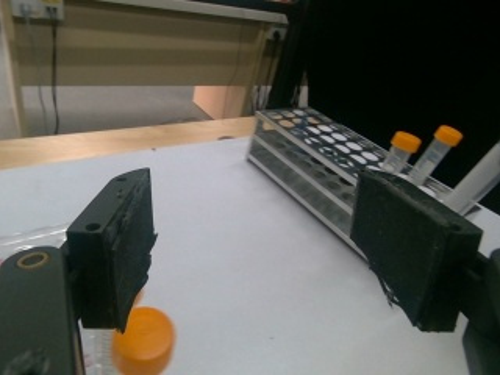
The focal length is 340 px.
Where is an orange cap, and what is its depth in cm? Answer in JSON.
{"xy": [141, 346], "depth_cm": 10.8}
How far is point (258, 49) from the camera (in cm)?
173.0
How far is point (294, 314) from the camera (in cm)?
27.7
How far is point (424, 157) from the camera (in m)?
0.347
